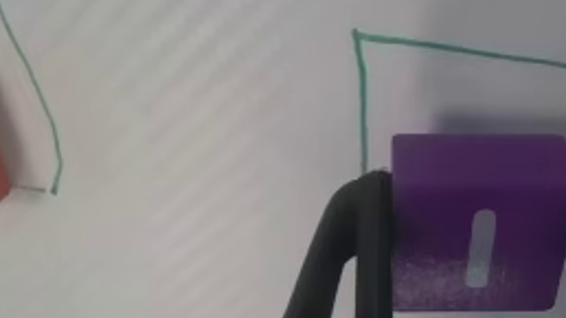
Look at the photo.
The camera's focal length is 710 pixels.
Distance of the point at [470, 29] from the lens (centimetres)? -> 12.5 cm
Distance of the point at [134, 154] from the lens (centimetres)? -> 15.4 cm
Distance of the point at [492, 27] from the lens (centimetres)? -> 12.4 cm
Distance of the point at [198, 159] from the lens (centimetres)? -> 15.1 cm
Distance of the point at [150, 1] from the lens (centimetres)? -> 13.7 cm
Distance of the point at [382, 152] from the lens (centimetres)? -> 14.1 cm
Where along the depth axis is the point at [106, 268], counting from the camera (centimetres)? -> 17.1 cm
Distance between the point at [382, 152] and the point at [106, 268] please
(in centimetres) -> 7.2 cm
